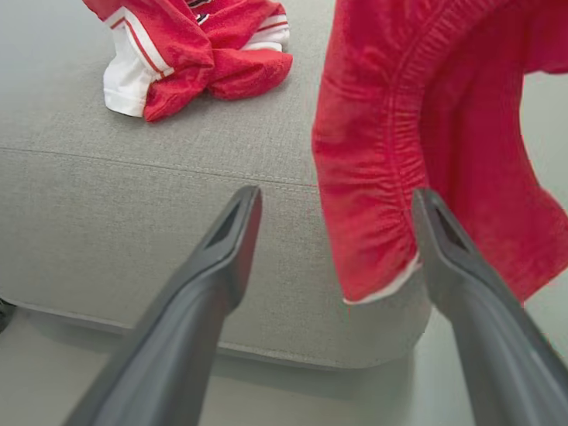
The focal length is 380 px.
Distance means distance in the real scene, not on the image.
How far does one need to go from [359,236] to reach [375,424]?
1.282ft

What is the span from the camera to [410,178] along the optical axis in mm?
171

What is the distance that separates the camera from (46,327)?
1.974 feet

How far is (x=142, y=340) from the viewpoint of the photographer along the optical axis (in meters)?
0.066

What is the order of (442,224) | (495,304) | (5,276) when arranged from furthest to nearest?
(5,276), (442,224), (495,304)

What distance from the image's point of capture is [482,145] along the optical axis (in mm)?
183

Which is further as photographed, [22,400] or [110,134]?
[22,400]

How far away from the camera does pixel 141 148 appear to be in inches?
13.71

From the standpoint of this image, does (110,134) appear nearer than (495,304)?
No

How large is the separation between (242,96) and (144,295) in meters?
0.223

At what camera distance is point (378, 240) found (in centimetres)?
17.3

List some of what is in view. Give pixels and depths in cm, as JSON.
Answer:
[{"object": "jersey", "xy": [181, 35], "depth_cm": 33.3}, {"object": "hanging garment", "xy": [449, 98], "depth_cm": 17.1}]

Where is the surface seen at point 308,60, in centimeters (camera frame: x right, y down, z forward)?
(2.8, -17.9, 42.9)

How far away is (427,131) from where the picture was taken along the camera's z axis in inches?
7.13

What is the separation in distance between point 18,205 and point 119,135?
0.122m

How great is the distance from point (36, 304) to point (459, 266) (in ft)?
1.761

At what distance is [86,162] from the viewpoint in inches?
13.99

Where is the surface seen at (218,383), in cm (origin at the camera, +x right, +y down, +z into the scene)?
(-8.4, 22.1, 52.3)
